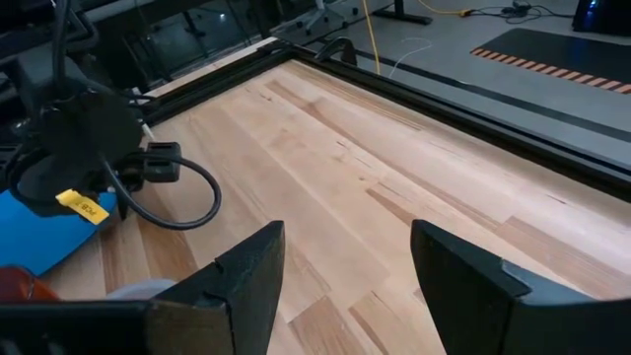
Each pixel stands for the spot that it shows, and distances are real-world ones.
A straight line from pixel column 246, row 99 to pixel column 563, row 96 would be 1941 mm long.
Relative to the camera, pixel column 488, row 285 sits at a depth of 65 mm.
From where the picture was taken, pixel column 563, row 96 is about 1774 mm away.
Pixel column 291, row 23 and pixel column 488, row 285 are 3857 mm apart.
Pixel column 291, row 23 has a depth from the camera of 3493 mm.
The distance from pixel column 558, row 269 to pixel column 576, row 43 is 2657 mm.
Seen from the camera, of pixel column 545, row 205 and pixel column 558, row 269 the further one is pixel column 545, row 205.
The camera is separated from pixel column 576, row 43 by 2153 mm.
